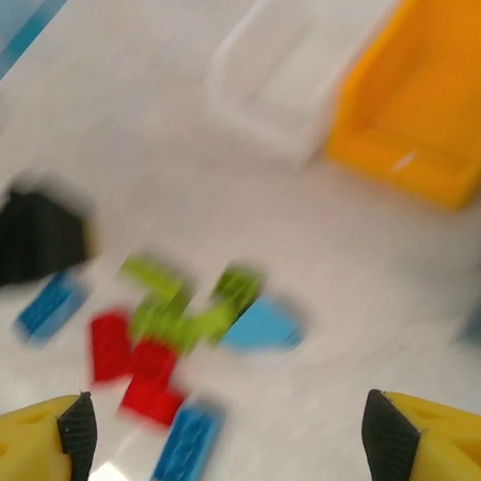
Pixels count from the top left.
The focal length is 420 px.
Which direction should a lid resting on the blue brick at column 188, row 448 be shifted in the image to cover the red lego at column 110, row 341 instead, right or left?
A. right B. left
B.
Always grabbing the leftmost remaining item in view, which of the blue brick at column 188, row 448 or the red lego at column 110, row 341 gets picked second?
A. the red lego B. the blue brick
B.
